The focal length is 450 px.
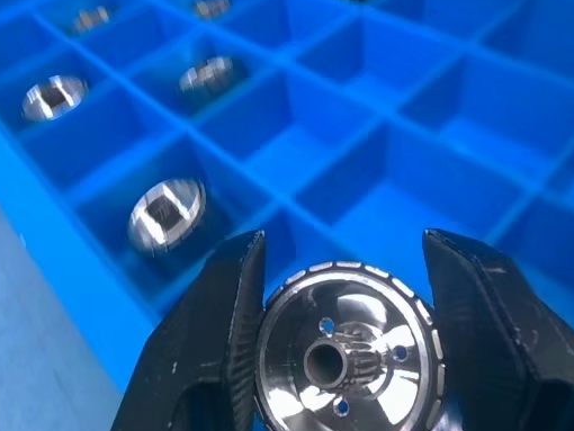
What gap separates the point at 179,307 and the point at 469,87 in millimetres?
155

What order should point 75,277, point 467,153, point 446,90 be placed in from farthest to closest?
point 446,90 → point 467,153 → point 75,277

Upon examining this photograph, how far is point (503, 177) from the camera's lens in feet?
0.445

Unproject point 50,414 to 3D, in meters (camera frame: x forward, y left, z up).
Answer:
(0.155, 0.082, -0.069)

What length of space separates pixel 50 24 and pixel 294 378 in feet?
0.723

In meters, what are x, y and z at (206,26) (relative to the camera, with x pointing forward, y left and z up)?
(0.205, 0.038, 0.089)

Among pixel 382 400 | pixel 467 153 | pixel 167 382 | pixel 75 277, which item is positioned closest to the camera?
pixel 167 382

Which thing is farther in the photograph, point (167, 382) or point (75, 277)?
point (75, 277)

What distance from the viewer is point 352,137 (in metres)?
0.155

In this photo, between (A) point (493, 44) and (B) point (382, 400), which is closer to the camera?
(B) point (382, 400)

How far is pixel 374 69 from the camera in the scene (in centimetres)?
20.8

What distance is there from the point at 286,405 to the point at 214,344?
3.4cm

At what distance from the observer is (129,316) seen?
0.341ft

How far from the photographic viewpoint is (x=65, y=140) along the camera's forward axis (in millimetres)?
184

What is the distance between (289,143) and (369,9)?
7.0 centimetres

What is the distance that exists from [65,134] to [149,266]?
0.071 meters

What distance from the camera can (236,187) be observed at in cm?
16.2

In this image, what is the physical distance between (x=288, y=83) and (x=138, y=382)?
15.0 centimetres

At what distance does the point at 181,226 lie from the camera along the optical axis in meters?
0.152

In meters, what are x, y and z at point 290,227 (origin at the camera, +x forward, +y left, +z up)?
(0.147, -0.001, -0.004)

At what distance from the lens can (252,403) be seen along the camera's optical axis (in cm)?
8.5

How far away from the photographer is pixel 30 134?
0.174 m
